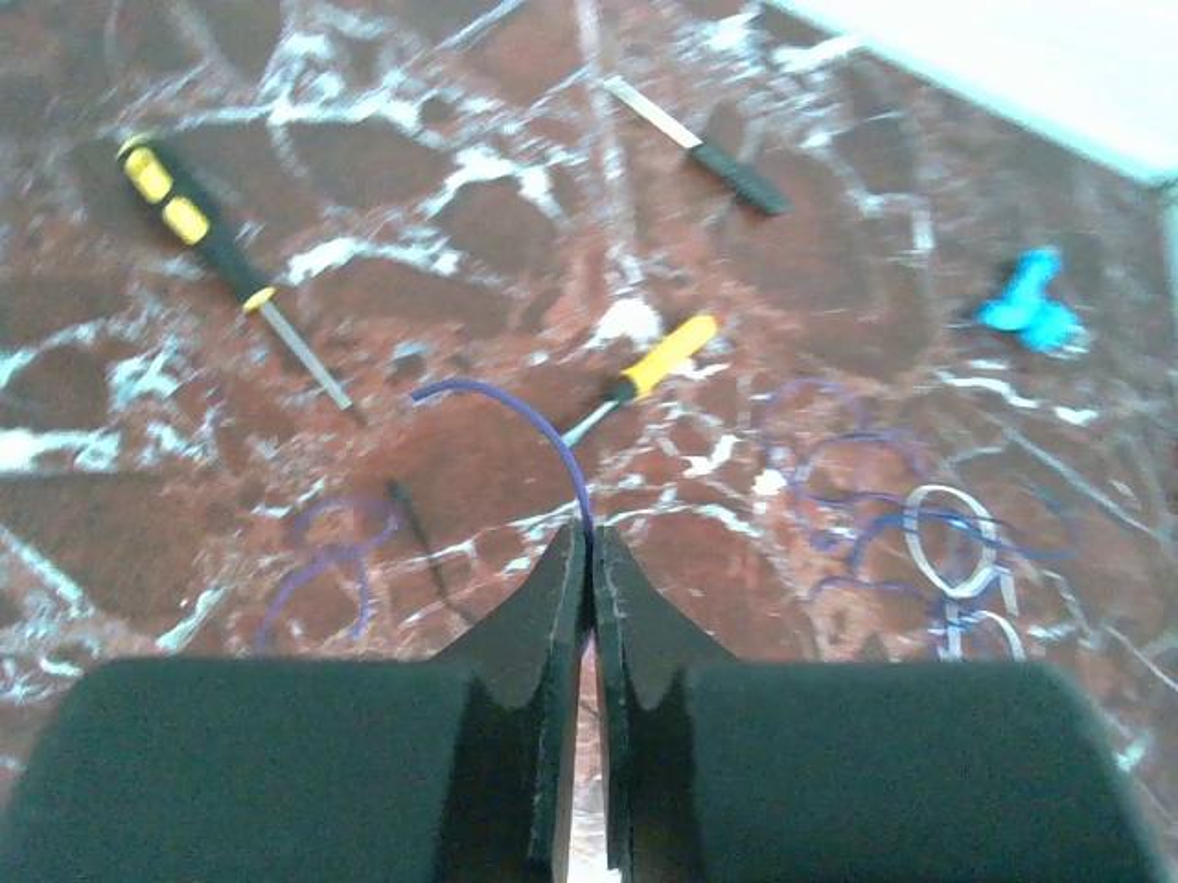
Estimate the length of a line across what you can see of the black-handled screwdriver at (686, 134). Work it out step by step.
Physical span ≈ 14.2 cm
Edges: (614, 76), (783, 212)
Span in the image = √((783 - 614)² + (212 - 76)²) = 217 px
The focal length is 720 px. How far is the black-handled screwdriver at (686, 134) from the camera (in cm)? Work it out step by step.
Distance = focal length × physical span / span in the image = 720 × 14.2 / 217 = 47.1 cm
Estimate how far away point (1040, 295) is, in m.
0.616
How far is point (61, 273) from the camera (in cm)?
30.8
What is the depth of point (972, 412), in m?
0.547
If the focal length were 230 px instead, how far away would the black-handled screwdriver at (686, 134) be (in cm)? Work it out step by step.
Distance = focal length × physical span / span in the image = 230 × 14.2 / 217 = 15.1 cm
